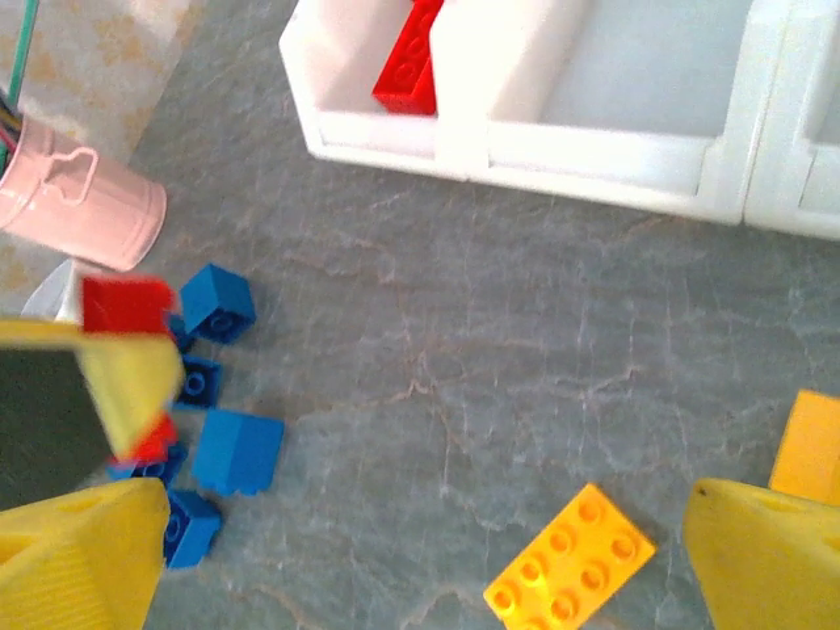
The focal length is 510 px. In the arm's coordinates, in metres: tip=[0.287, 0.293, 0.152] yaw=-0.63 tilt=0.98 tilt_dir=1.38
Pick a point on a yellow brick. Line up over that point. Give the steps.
Yellow brick: pixel (591, 550)
Where the gripper would land: (604, 512)
Offset right in the picture ≈ -0.007 m
Offset up in the picture ≈ -0.013 m
Picture right, in the arm's axes = (cos(yaw), sin(yaw)) = (cos(-0.63), sin(-0.63)) = (0.808, -0.589)
Picture up, in the arm's axes = (-sin(yaw), cos(yaw)) = (0.589, 0.808)
Move = offset right × picture right + offset up × picture up = -0.007 × (0.808, -0.589) + (-0.013) × (0.589, 0.808) = (-0.013, -0.006) m
Goal = tip + move = (0.287, 0.293) + (-0.013, -0.006) = (0.274, 0.287) m
Length of the move = √((-0.013)² + (-0.006)²) = 0.014 m
Lined up before moving (within 0.02 m)? 0.014 < 0.02, so yes
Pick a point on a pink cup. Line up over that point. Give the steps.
Pink cup: pixel (68, 197)
Where the gripper would land: (604, 512)
Offset right in the picture ≈ -0.355 m
Offset up in the picture ≈ 0.230 m
Picture right, in the arm's axes = (cos(yaw), sin(yaw)) = (cos(-0.63), sin(-0.63)) = (0.808, -0.589)
Picture up, in the arm's axes = (-sin(yaw), cos(yaw)) = (0.589, 0.808)
Move = offset right × picture right + offset up × picture up = -0.355 × (0.808, -0.589) + 0.230 × (0.589, 0.808) = (-0.151, 0.395) m
Goal = tip + move = (0.287, 0.293) + (-0.151, 0.395) = (0.136, 0.688) m
Length of the move = √((-0.151)² + 0.395²) = 0.423 m
Lined up before moving (within 0.02 m)? 0.423 ≥ 0.02, so no
